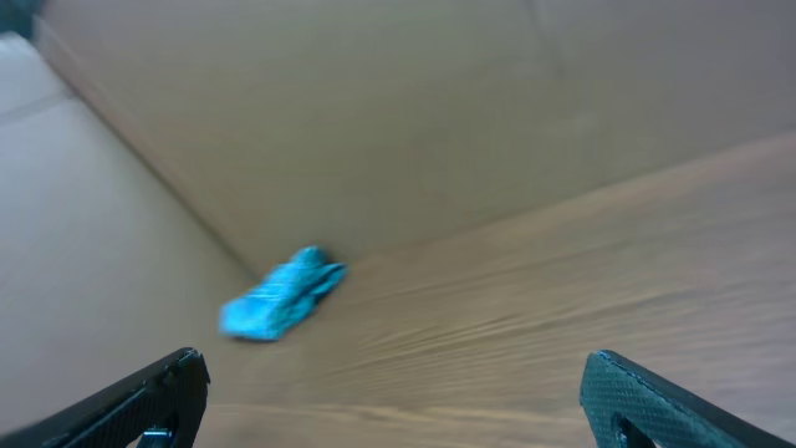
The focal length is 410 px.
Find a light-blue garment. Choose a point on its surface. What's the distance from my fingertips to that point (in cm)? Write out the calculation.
Where the fingertips would meet: pixel (393, 370), depth: about 9.5 cm
Light-blue garment: pixel (264, 312), depth: about 79.3 cm
Ahead = object depth - fingertip depth = 79.3 - 9.5 = 69.8 cm
Right of the fingertips: about -25.6 cm
Down from the fingertips: about 14.3 cm
Total distance = sqrt(ahead^2 + right^2 + down^2) = sqrt(69.8^2 + (-25.6)^2 + 14.3^2) = 75.7 cm
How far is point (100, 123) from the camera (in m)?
0.955
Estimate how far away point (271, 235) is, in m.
0.970
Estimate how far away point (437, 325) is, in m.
0.506
